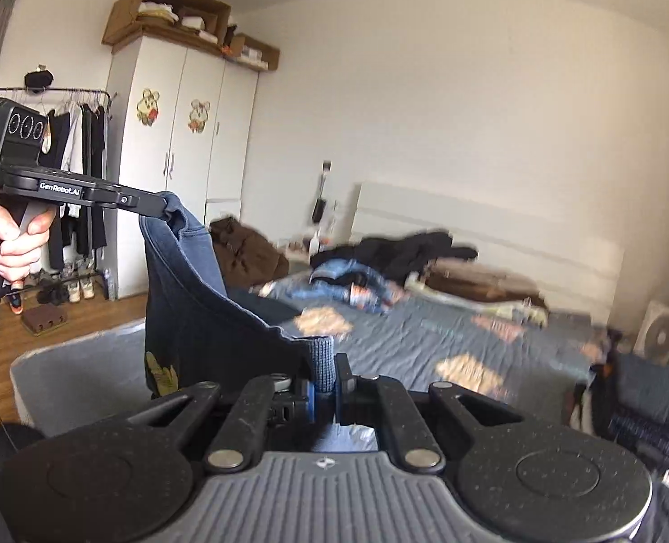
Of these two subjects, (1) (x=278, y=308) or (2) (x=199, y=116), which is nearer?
(1) (x=278, y=308)

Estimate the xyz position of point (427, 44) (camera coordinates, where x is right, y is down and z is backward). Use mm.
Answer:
(620, -1494, -1767)

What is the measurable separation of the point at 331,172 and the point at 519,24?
173.1cm

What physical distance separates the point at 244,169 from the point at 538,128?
229.8 centimetres

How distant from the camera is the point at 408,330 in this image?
117.7 centimetres

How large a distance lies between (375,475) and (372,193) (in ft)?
7.02

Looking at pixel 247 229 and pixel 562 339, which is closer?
pixel 562 339

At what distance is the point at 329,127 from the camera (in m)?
2.28

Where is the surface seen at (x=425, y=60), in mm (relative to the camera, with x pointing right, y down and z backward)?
(603, -1371, -1803)

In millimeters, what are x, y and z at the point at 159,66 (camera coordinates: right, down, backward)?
(-1166, -1400, -1710)

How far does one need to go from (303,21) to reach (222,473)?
2.97m

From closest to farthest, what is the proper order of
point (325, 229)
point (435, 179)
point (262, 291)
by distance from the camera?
1. point (262, 291)
2. point (435, 179)
3. point (325, 229)

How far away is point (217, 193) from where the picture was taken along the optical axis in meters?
2.57

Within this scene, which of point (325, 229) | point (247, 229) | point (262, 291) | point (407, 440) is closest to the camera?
point (407, 440)

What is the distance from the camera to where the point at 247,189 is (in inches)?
108.67

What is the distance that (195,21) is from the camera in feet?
5.76

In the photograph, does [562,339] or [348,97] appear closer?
[562,339]

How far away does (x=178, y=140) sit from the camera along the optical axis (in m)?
2.08

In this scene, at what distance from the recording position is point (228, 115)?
7.853 ft

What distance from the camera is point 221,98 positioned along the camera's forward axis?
227.0cm

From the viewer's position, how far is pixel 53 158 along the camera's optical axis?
139.8cm

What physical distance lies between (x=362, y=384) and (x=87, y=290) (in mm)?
2529

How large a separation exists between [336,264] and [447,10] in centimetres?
187.9
